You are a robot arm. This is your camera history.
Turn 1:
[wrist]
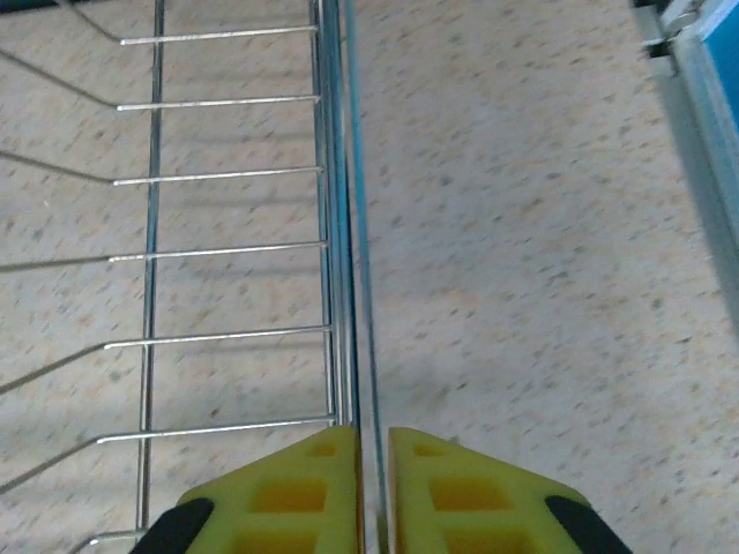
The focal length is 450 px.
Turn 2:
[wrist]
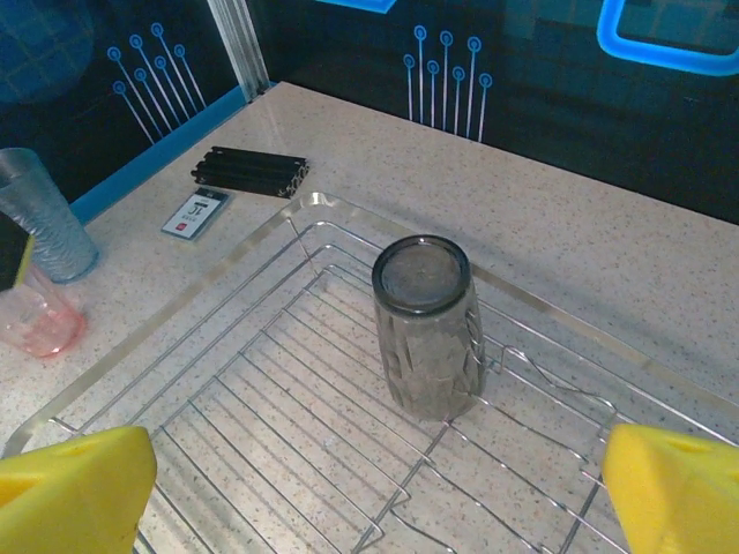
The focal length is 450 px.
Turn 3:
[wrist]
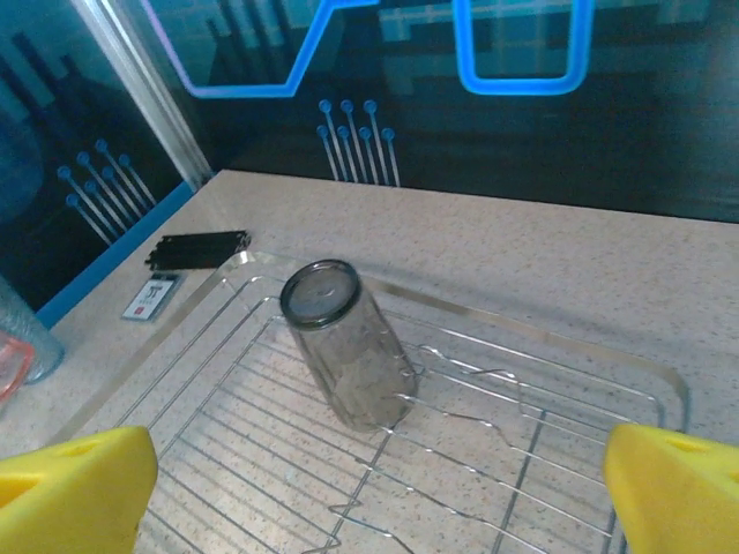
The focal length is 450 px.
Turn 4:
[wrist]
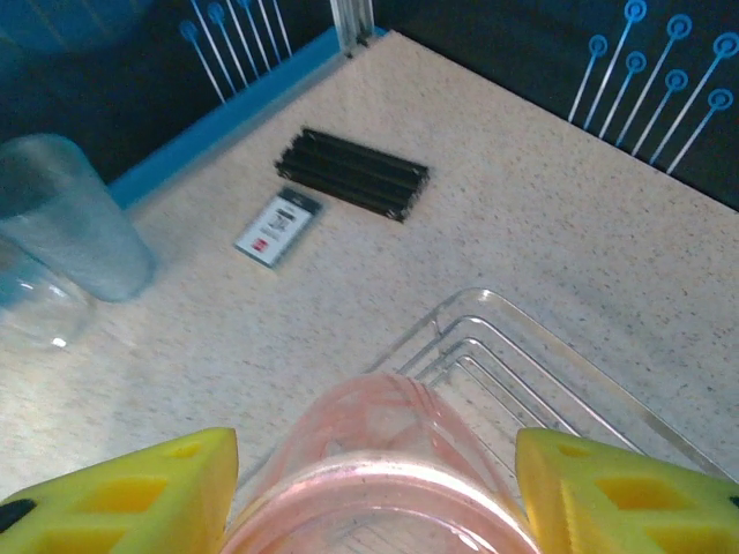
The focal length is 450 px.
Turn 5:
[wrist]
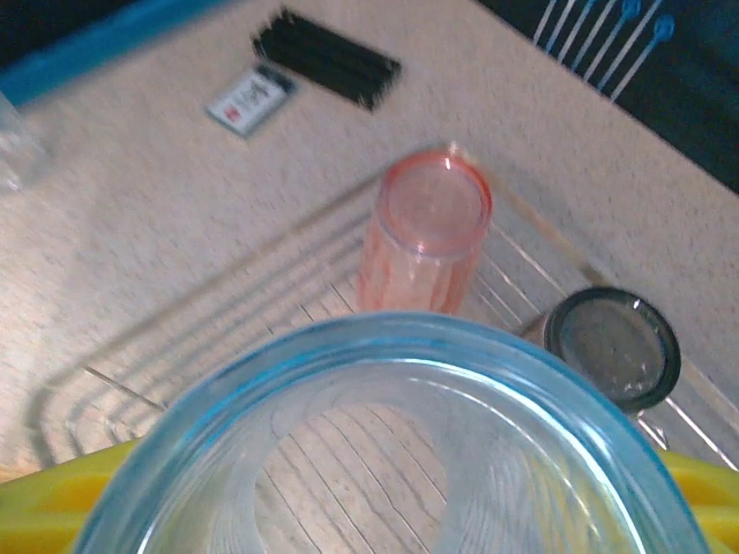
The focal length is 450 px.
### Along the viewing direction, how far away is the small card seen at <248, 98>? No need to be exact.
45 cm, roughly.

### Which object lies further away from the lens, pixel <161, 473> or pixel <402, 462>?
Pixel <402, 462> is further away.

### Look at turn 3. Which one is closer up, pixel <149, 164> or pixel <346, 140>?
I'd say pixel <346, 140>.

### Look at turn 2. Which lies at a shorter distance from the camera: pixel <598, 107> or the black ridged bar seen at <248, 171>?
Pixel <598, 107> is closest.

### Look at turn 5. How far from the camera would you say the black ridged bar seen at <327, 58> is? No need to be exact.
The black ridged bar seen at <327, 58> sits about 46 cm away.

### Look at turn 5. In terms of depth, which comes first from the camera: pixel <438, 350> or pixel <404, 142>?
That would be pixel <438, 350>.

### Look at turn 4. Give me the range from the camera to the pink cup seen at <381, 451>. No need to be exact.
About 10 cm from the camera.

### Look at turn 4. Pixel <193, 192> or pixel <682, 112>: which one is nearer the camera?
Pixel <682, 112> is nearer the lens.

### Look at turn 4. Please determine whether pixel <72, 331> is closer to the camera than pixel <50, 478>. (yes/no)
no

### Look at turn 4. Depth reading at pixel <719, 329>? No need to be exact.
Looks like 36 cm.

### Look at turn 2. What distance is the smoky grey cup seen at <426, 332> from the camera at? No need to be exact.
Its depth is about 27 cm.

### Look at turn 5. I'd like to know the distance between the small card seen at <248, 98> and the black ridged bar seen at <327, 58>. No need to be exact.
Straight line: 9 cm.

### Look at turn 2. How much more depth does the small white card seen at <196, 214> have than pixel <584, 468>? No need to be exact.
The small white card seen at <196, 214> is farther by 22 cm.

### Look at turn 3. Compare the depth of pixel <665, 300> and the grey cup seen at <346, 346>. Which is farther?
It's pixel <665, 300>.

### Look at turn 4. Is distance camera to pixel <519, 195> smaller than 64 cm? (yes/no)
yes

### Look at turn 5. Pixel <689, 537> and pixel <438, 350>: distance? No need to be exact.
Roughly 4 cm.

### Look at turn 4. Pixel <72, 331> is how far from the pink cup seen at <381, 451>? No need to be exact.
Around 43 cm.

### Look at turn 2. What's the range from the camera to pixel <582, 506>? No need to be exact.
Its depth is about 33 cm.

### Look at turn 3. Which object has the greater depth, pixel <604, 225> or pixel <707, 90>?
Pixel <604, 225>, I'd say.

